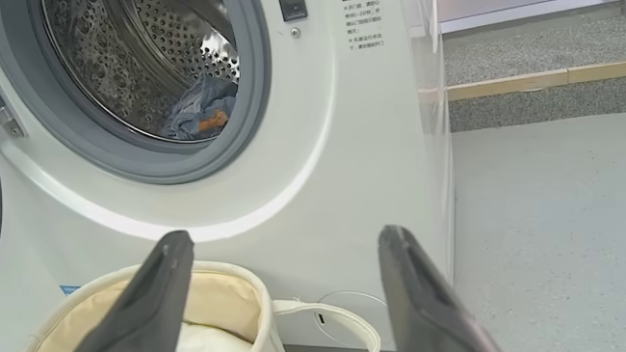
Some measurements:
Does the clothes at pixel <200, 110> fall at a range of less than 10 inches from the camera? no
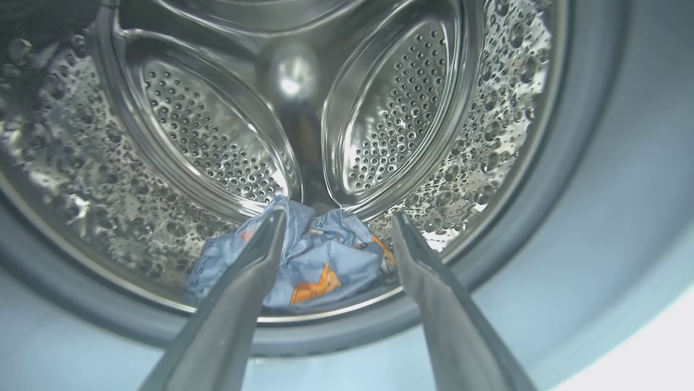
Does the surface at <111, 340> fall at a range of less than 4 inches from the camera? no
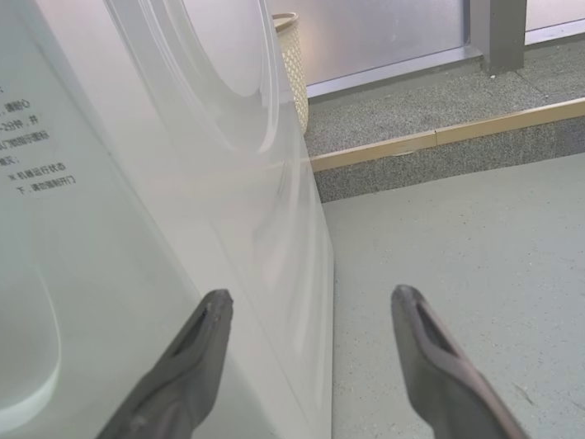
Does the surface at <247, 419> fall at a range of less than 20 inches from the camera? yes
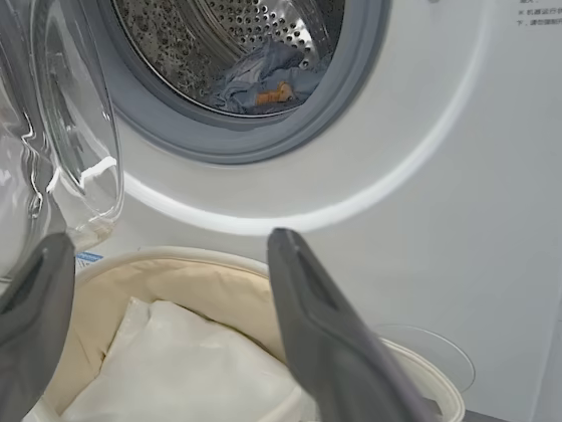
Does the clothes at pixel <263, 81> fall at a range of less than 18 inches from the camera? no
